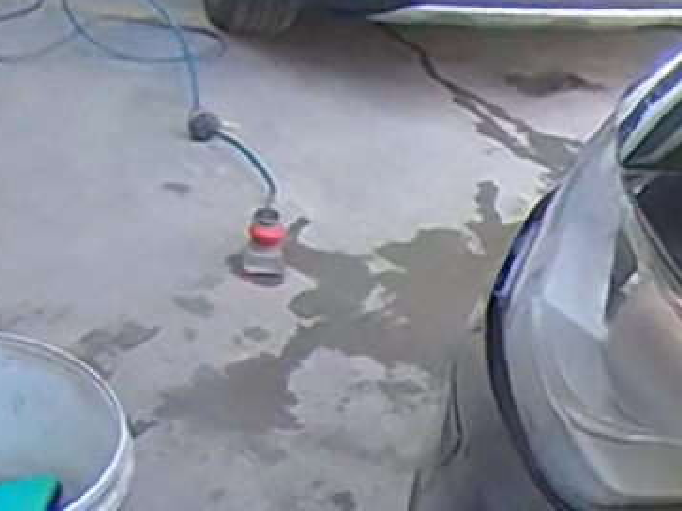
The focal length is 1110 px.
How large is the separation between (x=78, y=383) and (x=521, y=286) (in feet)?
1.670

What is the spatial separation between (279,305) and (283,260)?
116 mm

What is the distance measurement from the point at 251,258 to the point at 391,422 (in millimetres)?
489

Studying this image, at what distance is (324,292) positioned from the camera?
2.099 m

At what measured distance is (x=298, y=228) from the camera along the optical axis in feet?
7.700

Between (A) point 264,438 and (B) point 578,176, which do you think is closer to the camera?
(B) point 578,176

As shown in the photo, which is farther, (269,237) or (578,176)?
(269,237)

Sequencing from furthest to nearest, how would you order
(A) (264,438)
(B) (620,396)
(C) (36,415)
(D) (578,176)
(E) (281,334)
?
(E) (281,334) > (A) (264,438) > (C) (36,415) > (D) (578,176) > (B) (620,396)

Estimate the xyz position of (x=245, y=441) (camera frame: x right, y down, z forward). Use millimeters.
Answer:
(-142, 278, 1637)

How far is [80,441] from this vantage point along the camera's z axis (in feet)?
3.731

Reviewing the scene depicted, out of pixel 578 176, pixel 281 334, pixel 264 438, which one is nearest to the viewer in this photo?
pixel 578 176

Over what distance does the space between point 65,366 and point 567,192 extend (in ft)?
1.834

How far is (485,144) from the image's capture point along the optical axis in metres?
2.881

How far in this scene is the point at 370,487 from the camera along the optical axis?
159.2cm

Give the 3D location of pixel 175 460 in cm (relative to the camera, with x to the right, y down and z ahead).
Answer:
(-24.1, 29.9, 159.9)

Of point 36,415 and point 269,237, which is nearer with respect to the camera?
point 36,415

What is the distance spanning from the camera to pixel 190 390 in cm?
174.6

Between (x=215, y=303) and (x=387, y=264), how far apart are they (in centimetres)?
42.8

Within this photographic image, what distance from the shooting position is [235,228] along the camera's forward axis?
230.0cm

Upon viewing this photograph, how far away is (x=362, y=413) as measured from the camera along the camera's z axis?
5.862ft

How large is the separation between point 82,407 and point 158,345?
28.80 inches

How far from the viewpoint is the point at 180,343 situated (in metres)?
1.868

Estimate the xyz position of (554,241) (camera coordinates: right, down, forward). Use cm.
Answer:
(16.4, -1.1, 85.3)
